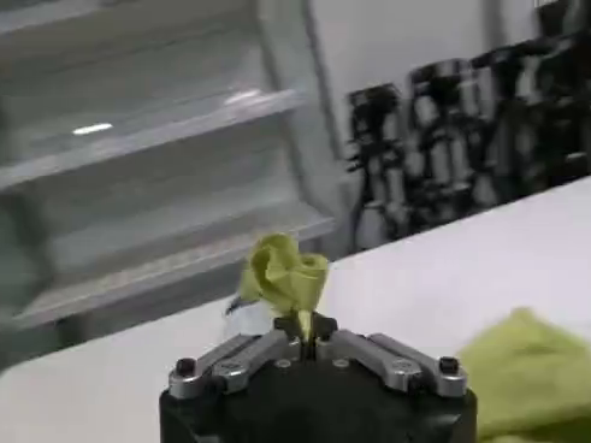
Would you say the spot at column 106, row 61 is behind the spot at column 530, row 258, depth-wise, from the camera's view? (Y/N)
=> Y
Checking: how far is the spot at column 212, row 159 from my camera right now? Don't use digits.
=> one hundred thirty-nine centimetres
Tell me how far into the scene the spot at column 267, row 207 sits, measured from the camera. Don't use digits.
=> one hundred forty-three centimetres
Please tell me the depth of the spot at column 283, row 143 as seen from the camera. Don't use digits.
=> one hundred forty-three centimetres
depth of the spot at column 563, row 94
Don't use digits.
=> one hundred forty-two centimetres
